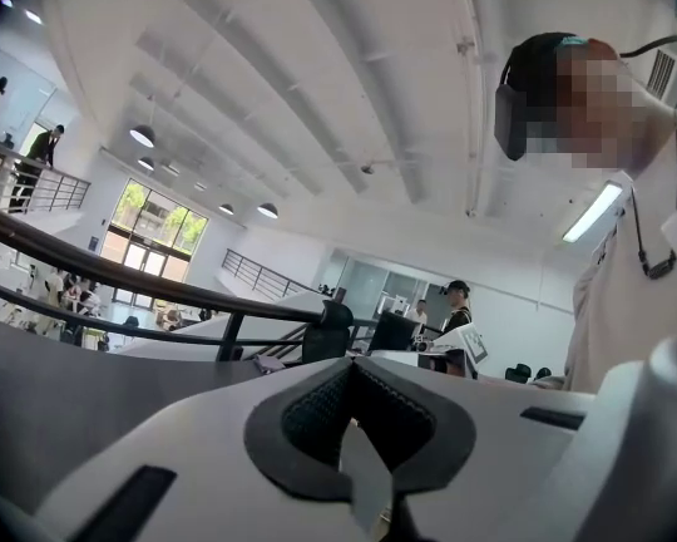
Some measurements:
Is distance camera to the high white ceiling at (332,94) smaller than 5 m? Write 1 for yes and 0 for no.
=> 1
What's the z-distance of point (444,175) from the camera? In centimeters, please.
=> approx. 269.4 cm
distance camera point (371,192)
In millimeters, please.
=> approx. 4280 mm
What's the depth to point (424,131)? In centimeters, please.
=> approx. 213.0 cm
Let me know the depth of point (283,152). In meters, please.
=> approx. 4.031 m
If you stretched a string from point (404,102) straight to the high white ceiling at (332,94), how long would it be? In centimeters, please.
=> approx. 110.1 cm
